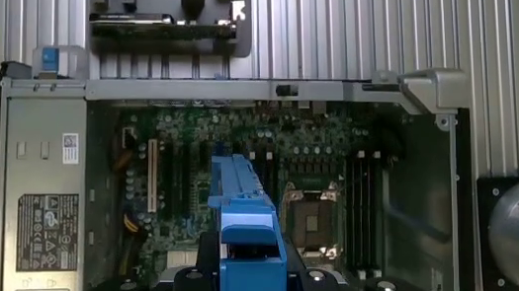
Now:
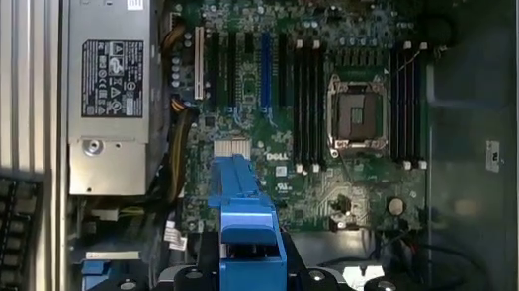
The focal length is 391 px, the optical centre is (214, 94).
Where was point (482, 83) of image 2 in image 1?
[427, 210]
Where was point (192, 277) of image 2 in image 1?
on the gripper
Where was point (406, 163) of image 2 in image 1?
[361, 273]
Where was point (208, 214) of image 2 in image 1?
out of view
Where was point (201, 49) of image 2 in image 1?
[154, 162]
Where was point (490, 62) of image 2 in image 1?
[433, 192]
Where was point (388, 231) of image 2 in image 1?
out of view
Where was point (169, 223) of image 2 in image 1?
out of view
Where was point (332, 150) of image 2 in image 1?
hidden
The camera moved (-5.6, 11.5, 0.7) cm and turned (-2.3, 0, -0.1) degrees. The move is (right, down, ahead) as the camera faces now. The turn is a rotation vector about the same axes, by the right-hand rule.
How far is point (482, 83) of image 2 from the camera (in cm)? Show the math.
Match in image 1: (427, 210)
Lens distortion: small
With the camera's turn undone = (427, 210) rotated by (2.3, 0, 0.1) degrees = (424, 193)
Shift in y = 193 − 83 = 110 px
Pixels from centre = 193 − 94 = 99 px
Depth = (focal length × move down − pixels from centre × move ahead) ÷ shift = (391 × 11.5 − 99 × 0.7) ÷ 110 = (4496.5 − 69.3) ÷ 110 = 4427.2 ÷ 110 = 40.2 cm
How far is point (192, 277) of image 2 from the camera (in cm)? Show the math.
Match in image 1: it moves with the camera, so can't triangulate
Estimated depth ≈ 9.8 cm
